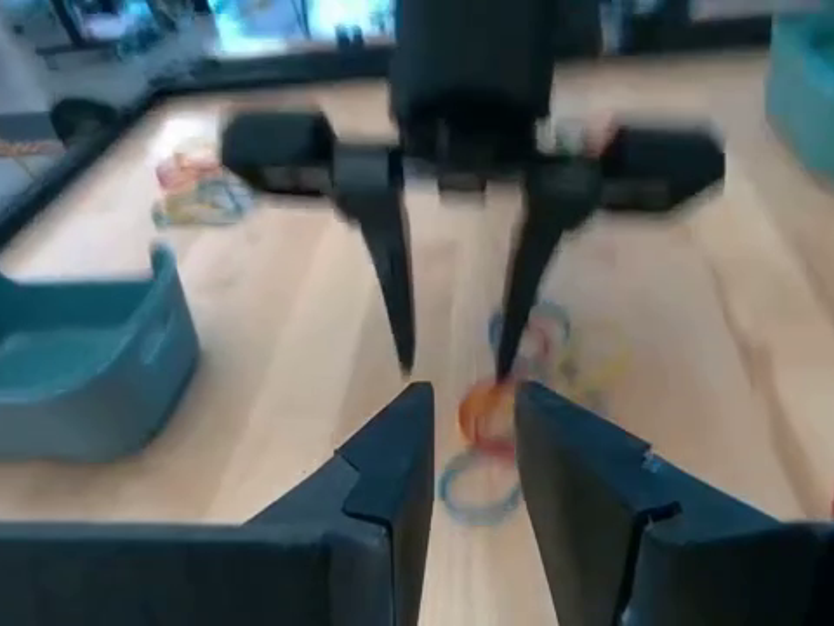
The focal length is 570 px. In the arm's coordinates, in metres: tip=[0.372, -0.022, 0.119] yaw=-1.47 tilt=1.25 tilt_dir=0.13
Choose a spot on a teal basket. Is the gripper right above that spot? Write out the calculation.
Teal basket: pixel (37, 371)
Going straight down, the gripper lands: below the image
Error right in the image ≈ -0.239 m
Error up in the image ≈ 0.155 m
Image right, in the arm's axes = (cos(yaw), sin(yaw)) = (cos(-1.47), sin(-1.47)) = (0.101, -0.995)
Image up, in the arm's axes = (-sin(yaw), cos(yaw)) = (0.995, 0.101)
Move = error right * image right + error up * image up = -0.239 * (0.101, -0.995) + 0.155 * (0.995, 0.101) = (0.130, 0.253) m
Target = tip + move = (0.372, -0.022) + (0.130, 0.253) = (0.502, 0.231) m
Length of the move = sqrt(0.130^2 + 0.253^2) = 0.284 m
Lined up (within 0.02 m)? 0.284 >= 0.02, so no
